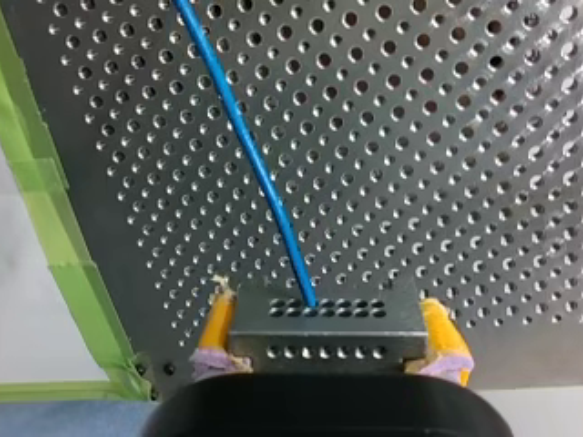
Euclidean distance the surface at x=547, y=31 to the surface at x=467, y=201:
0.112 m.
farther object (the surface at x=547, y=31 | the surface at x=57, y=303):
The surface at x=57, y=303.
viewer distance to the surface at x=467, y=201:
0.363 m.
the surface at x=387, y=102 camera depth:
0.344 m.
estimated 3D distance, the surface at x=387, y=102 to the surface at x=57, y=303:
0.331 m.
estimated depth of the surface at x=439, y=106:
0.338 m.
